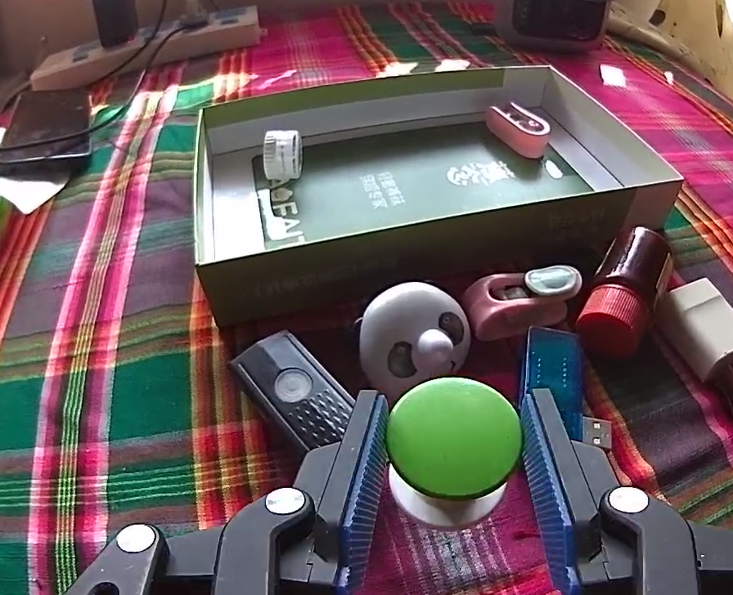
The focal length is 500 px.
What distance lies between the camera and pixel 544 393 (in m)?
0.112

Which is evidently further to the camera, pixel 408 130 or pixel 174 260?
pixel 408 130

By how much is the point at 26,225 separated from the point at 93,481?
19.6cm

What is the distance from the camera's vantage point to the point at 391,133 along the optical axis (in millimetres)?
314

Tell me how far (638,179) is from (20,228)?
38.9 centimetres

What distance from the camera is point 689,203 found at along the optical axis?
265mm

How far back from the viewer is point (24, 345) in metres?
0.209

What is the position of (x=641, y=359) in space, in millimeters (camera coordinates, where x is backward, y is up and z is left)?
(-192, -28, -117)

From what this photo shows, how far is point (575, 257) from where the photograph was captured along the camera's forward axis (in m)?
0.233

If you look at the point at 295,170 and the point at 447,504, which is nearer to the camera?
the point at 447,504

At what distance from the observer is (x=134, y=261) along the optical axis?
0.246m

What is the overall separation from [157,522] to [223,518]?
2.6cm

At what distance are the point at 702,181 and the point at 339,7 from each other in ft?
1.519

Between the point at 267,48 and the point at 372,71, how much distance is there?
5.07 inches

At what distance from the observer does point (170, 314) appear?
21.9 cm

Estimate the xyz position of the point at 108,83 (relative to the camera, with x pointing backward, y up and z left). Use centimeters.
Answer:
(-42.3, 20.4, 26.5)

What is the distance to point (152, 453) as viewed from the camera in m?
0.174

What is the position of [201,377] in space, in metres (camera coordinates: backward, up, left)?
(-0.197, -0.032, 0.068)

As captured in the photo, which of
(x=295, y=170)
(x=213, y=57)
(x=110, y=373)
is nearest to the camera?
(x=110, y=373)

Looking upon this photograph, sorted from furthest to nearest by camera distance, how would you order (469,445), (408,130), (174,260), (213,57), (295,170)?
(213,57), (408,130), (295,170), (174,260), (469,445)

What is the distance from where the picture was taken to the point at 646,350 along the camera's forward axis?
194mm

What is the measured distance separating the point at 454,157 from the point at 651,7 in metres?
0.565

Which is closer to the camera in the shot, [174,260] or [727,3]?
[174,260]
